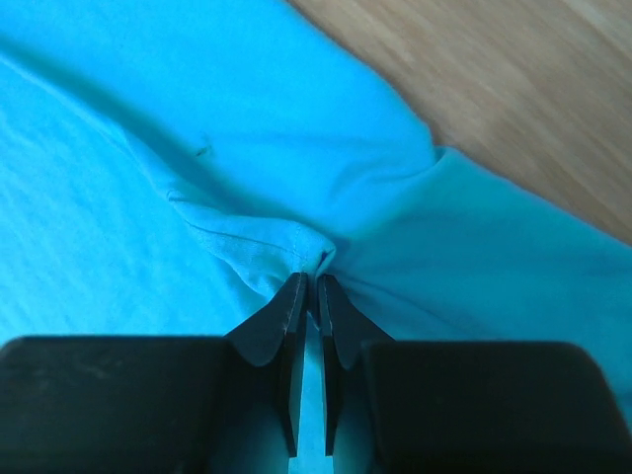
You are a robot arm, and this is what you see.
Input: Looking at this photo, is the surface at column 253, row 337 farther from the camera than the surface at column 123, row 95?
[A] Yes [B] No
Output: [B]
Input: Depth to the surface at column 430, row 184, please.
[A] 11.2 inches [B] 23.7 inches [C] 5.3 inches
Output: [C]
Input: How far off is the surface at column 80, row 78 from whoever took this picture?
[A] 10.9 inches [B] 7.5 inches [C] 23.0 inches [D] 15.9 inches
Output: [B]
